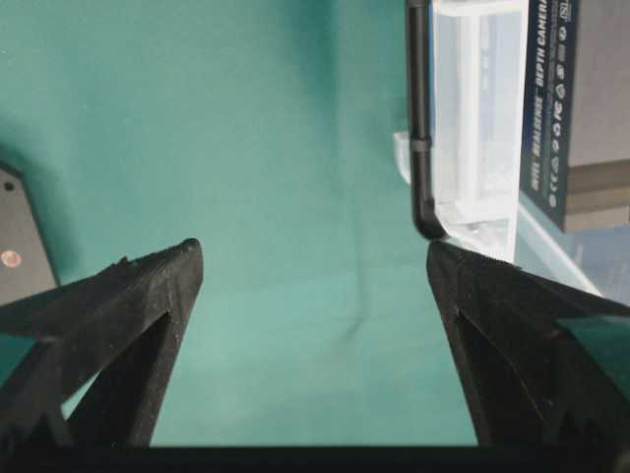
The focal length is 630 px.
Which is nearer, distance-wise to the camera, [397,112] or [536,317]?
[536,317]

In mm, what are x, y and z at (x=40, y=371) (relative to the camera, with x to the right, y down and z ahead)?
(-38, 20, 90)

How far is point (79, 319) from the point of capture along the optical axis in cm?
10.5

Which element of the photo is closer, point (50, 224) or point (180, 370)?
point (50, 224)

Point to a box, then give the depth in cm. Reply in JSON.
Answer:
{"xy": [548, 99], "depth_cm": 27.2}

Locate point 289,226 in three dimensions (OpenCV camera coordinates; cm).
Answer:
(-1.0, -0.4, 39.3)

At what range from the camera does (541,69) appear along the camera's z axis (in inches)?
10.72

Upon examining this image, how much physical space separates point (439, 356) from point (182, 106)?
0.253 meters

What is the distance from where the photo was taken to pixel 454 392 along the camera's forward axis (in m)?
0.473

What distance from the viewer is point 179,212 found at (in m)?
0.382

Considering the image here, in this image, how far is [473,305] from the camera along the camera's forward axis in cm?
12.9

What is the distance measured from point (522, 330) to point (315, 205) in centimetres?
28.8

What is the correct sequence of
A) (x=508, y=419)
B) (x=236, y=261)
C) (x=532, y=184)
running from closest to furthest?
(x=508, y=419)
(x=532, y=184)
(x=236, y=261)

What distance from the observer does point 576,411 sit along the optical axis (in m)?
0.088

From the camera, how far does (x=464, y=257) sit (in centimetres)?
14.2

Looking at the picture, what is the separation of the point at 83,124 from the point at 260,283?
14.6cm

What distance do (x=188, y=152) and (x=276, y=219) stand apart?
0.068 m

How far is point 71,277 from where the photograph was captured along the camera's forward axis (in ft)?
1.289
